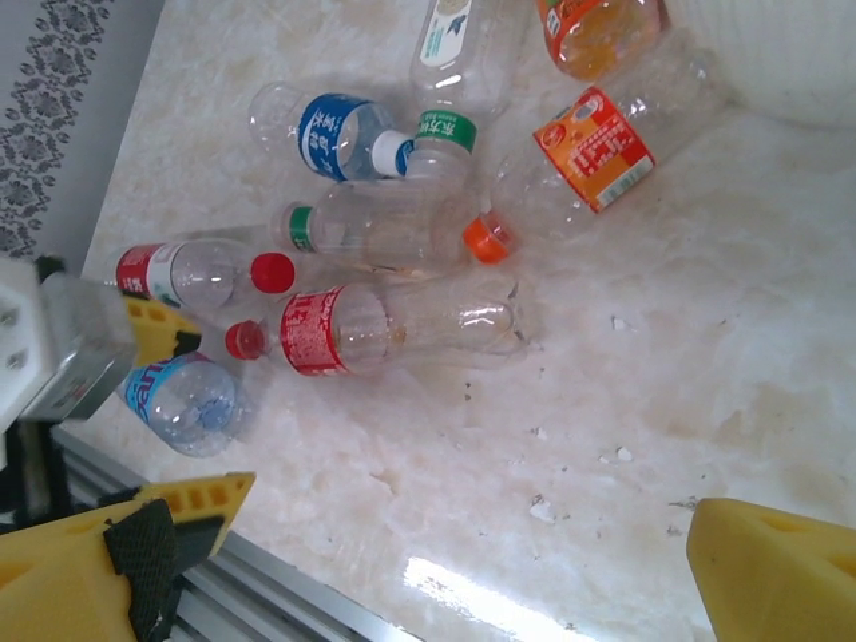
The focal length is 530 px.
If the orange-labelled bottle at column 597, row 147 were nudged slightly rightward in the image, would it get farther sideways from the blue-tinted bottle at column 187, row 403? yes
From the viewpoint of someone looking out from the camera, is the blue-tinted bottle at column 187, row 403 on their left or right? left
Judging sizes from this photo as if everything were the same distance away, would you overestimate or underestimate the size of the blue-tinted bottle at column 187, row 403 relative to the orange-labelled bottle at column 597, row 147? underestimate
